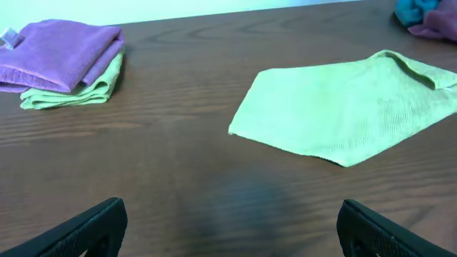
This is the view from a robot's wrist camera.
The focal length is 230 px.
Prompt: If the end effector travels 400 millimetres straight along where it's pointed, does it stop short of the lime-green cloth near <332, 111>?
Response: Nope.

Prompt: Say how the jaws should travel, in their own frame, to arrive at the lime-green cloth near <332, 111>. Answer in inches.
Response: Right by 5.6 inches, down by 1.9 inches, forward by 9.1 inches.

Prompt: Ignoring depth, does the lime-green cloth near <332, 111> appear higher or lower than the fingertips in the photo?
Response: Higher.

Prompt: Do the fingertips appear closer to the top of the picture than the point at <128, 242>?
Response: Yep.

